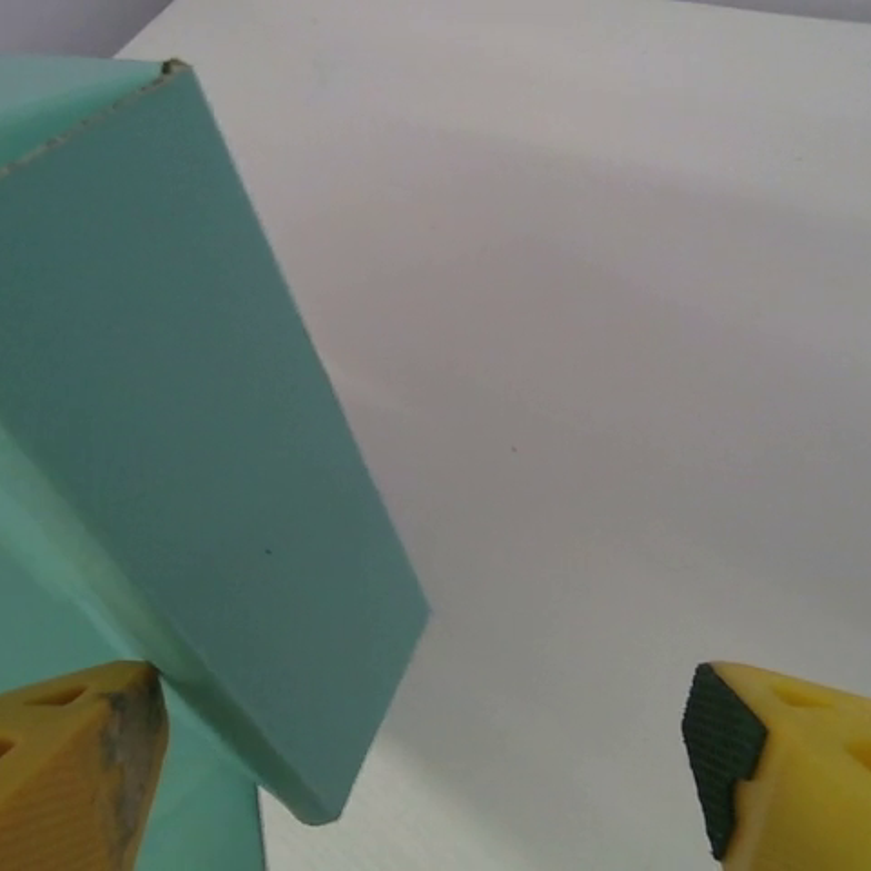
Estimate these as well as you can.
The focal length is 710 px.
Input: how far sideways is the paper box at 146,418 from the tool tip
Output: 3.2 cm left
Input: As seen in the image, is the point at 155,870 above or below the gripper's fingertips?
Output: below
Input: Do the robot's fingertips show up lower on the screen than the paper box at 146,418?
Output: yes
